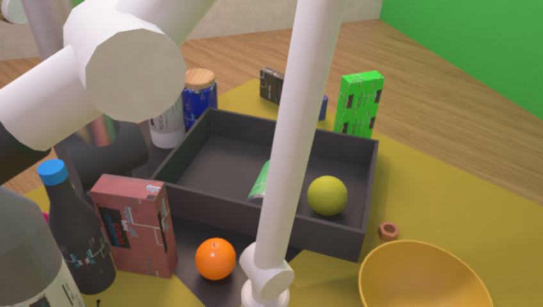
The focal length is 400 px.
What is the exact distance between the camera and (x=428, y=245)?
0.619 metres

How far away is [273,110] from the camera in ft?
3.382

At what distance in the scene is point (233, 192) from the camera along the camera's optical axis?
2.571ft

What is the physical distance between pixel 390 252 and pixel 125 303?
0.413 meters

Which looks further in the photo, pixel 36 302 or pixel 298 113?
pixel 36 302

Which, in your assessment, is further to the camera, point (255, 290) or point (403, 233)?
point (403, 233)

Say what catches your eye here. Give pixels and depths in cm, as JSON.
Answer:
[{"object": "box", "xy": [271, 85], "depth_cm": 103.3}, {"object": "bottle", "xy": [76, 231], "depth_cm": 52.2}, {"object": "nut", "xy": [390, 228], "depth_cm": 72.0}]

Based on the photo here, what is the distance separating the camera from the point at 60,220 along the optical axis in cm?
51.1

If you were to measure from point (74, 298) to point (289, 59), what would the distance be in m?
0.397

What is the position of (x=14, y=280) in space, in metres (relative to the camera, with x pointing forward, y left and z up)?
(0.405, 0.262, -0.130)

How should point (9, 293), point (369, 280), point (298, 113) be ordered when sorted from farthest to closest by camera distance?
point (369, 280), point (9, 293), point (298, 113)

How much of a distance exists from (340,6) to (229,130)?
60.1 cm

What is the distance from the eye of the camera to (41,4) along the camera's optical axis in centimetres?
49.0

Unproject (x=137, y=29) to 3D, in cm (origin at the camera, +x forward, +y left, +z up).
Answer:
(19.7, 6.6, 6.1)

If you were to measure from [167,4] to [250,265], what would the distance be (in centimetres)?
39.0

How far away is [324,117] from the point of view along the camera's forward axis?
100.2cm

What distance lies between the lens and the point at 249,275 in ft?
1.741

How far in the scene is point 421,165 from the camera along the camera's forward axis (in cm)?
87.7
